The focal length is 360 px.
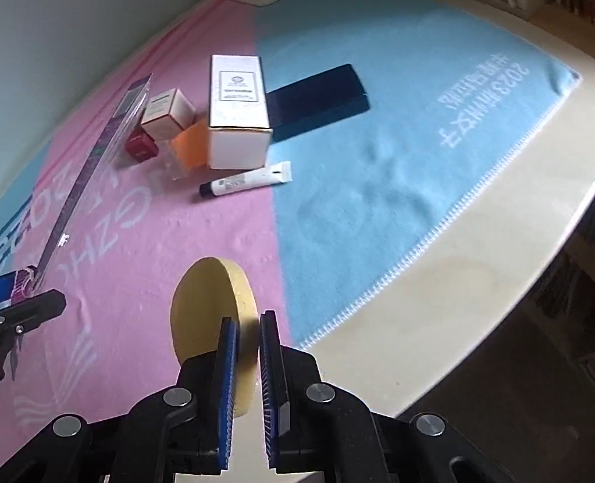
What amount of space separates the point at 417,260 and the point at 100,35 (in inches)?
25.49

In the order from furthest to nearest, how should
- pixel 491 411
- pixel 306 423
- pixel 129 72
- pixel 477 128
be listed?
pixel 491 411, pixel 129 72, pixel 477 128, pixel 306 423

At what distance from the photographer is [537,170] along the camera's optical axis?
220 mm

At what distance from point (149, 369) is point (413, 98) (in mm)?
317

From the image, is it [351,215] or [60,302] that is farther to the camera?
[351,215]

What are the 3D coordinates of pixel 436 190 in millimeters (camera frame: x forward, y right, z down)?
(242, 101, -36)

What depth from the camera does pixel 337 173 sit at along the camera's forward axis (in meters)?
0.28

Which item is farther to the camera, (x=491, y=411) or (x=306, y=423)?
(x=491, y=411)

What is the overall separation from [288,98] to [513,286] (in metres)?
0.24

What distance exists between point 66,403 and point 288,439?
1.036 ft

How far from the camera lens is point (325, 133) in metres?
0.30

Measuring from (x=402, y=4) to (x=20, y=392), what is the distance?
64.4 centimetres

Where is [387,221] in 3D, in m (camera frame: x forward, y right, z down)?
(0.245, 0.063, -0.014)

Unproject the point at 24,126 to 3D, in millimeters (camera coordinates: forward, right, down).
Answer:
(515, -521, -228)

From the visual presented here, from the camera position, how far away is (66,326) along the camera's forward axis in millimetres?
306

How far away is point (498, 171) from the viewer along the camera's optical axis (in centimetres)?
23.1

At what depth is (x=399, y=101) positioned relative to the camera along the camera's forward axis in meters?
0.29

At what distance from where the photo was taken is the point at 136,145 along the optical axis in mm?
347

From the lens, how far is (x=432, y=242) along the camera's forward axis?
0.23 meters

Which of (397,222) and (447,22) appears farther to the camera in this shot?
(447,22)

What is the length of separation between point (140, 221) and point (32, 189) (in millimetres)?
320

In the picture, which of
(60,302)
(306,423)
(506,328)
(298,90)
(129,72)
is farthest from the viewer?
(506,328)

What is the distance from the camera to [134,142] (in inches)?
13.70
